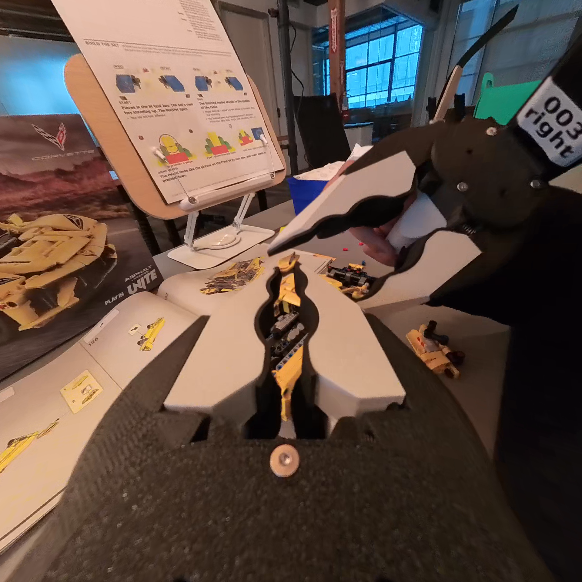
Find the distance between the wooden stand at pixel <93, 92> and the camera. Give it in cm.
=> 34.2
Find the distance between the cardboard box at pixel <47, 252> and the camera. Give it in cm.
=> 31.3
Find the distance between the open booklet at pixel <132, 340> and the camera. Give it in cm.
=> 30.1
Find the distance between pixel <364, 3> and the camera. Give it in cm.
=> 408.3
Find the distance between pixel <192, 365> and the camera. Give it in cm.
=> 7.5
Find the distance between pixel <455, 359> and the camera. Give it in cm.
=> 24.1
